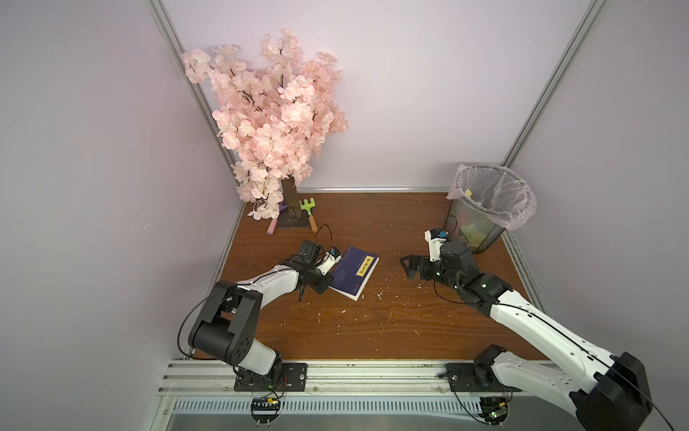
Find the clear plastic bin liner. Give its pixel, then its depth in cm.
(503, 196), 93.6 cm
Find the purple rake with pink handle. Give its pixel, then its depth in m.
(271, 228), 1.081 m
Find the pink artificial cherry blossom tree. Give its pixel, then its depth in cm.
(281, 111), 62.7 cm
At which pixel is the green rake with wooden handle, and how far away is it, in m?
(306, 205), 1.164 m
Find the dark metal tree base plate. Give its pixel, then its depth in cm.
(287, 218), 113.1 cm
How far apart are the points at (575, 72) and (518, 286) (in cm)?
72.6
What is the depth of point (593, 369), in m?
0.406
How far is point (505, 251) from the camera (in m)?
1.027
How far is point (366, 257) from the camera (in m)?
0.986
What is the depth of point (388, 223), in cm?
111.0
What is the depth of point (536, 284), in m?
0.980
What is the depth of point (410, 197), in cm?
122.4
